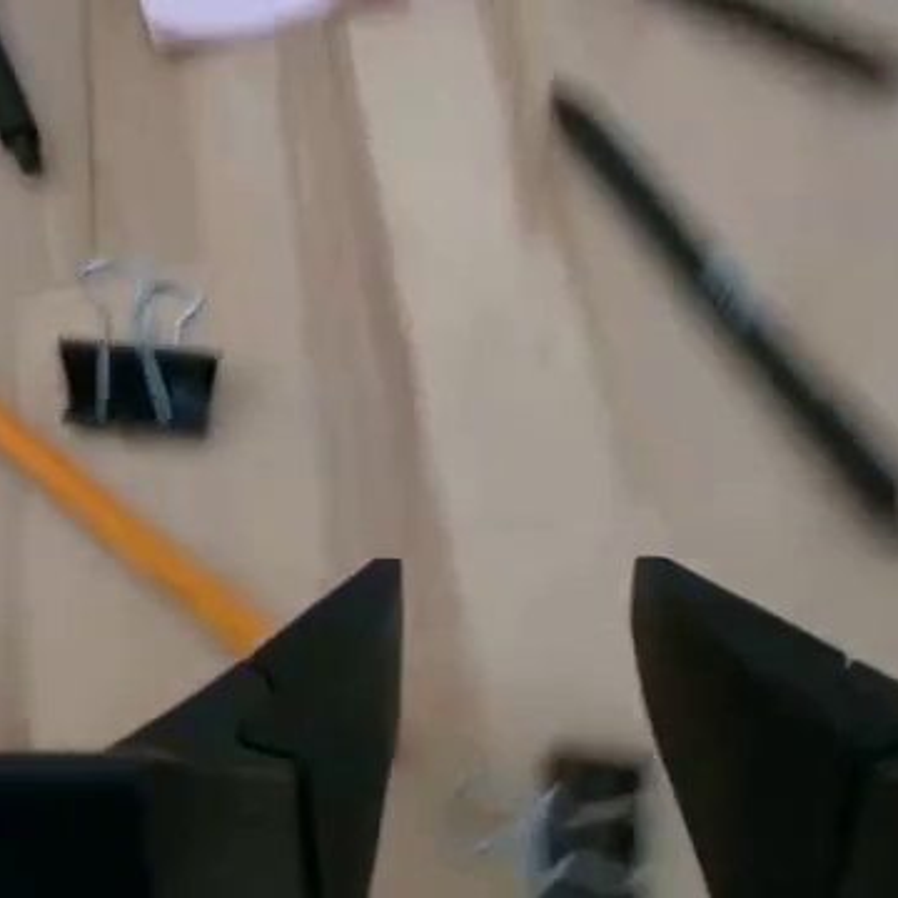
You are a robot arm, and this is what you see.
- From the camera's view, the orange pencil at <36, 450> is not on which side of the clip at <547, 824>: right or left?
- Right.
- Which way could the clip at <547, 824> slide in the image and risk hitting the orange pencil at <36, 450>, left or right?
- Left.
